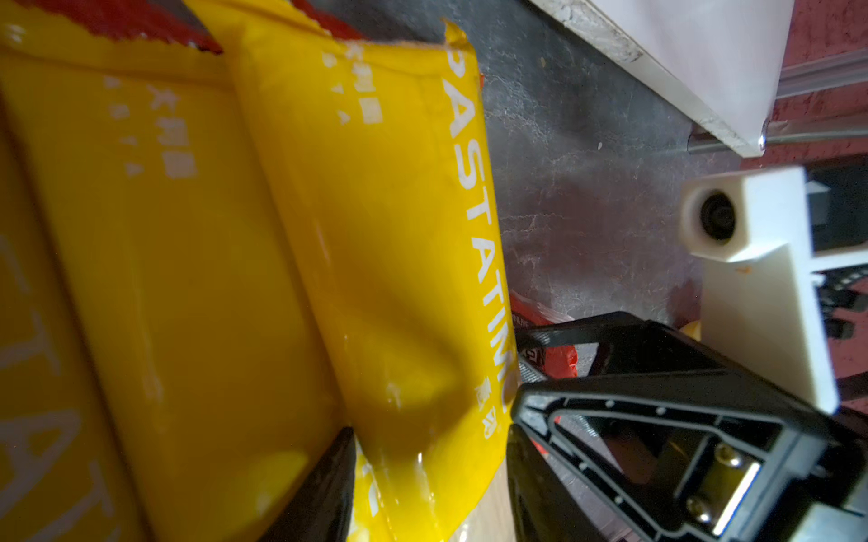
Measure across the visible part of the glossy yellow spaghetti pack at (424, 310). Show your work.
Actual size ≈ 13.8 cm
Edges: (333, 36), (485, 492)
Size in the image = sqrt((485 - 333)^2 + (492 - 36)^2) = 481 px
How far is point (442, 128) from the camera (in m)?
0.089
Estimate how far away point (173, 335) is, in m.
0.067
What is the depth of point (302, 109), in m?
0.068
